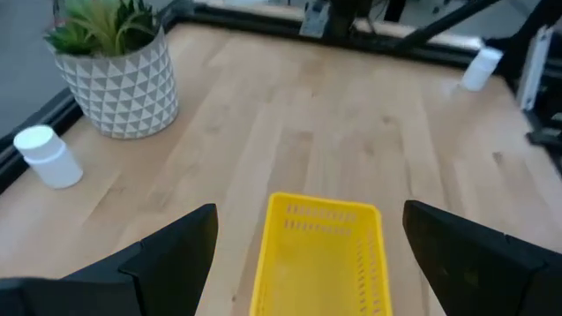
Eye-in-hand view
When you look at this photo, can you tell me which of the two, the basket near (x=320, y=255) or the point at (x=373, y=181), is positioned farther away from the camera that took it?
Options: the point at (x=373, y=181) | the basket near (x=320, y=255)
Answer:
the point at (x=373, y=181)
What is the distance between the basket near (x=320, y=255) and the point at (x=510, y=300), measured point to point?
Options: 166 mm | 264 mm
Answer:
264 mm
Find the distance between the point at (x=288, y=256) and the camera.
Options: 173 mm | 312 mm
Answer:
312 mm
